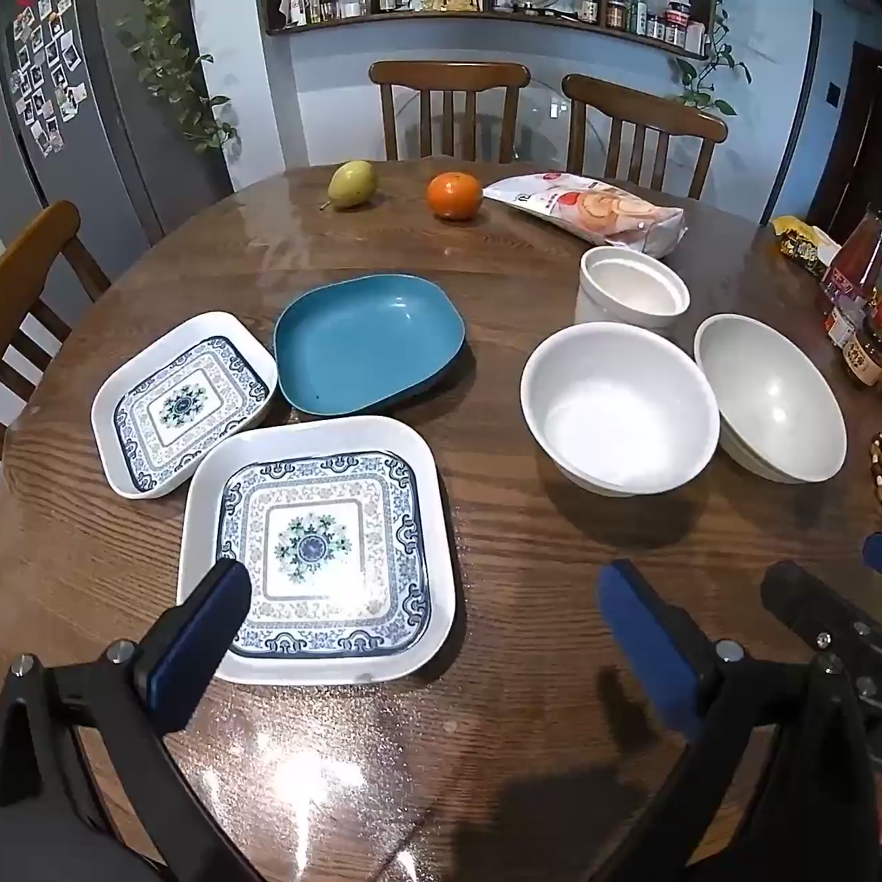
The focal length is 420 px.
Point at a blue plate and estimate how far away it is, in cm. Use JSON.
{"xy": [368, 342], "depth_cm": 30.1}
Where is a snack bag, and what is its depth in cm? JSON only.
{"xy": [587, 207], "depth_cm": 35.4}
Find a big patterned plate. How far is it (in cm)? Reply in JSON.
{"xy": [320, 549], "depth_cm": 21.6}
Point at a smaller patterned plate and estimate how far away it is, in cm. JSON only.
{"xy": [183, 403], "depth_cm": 27.6}
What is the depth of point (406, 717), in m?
0.170
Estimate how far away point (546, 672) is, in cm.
18.0
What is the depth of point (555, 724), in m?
0.164
